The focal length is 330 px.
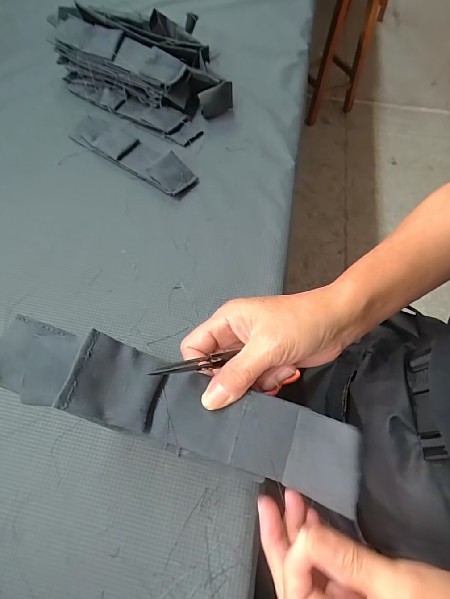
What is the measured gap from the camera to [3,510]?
268 millimetres

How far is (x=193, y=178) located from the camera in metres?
0.44

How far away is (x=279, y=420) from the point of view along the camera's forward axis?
20.6 cm

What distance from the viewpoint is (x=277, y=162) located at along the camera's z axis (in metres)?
0.46

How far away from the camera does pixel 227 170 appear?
46.0 cm

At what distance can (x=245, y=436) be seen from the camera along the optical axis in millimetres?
202

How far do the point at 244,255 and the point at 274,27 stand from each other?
0.62m

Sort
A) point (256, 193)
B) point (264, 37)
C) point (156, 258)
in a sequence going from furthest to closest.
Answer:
point (264, 37), point (256, 193), point (156, 258)

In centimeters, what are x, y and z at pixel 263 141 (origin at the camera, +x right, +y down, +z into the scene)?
(5.6, -22.9, 48.5)

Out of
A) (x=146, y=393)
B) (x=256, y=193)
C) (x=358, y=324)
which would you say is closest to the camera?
(x=146, y=393)

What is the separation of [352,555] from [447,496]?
0.11 m

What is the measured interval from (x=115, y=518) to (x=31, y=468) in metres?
0.09

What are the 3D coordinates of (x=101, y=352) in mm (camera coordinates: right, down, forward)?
(-72, 31, 196)

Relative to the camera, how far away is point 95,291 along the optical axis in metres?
0.37

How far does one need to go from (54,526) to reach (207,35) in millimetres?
771

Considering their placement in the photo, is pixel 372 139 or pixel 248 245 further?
pixel 372 139

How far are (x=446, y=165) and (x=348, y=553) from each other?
189.3 cm

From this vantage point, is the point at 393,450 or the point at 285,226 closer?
the point at 393,450

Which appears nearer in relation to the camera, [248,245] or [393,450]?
[393,450]

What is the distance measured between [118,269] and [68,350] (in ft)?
0.63

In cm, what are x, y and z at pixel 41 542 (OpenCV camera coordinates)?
(-14.2, 18.8, 25.8)

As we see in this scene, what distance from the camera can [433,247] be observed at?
25.2 cm

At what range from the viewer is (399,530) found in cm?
25.8
